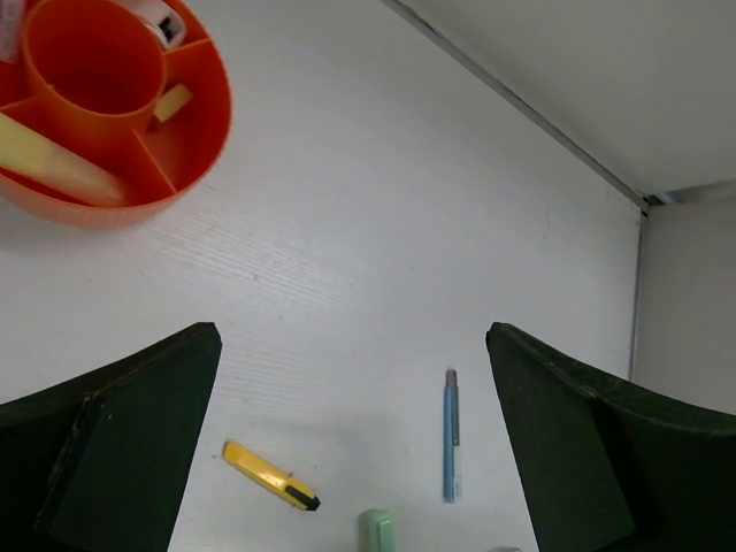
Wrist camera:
In the camera view, is neither 'the gripper is right of the orange cup' nor 'the orange cup is left of the gripper' false?
Answer:
yes
In a per-half count of items, which half's total, left or right, does the orange cup not add to?
Answer:
right
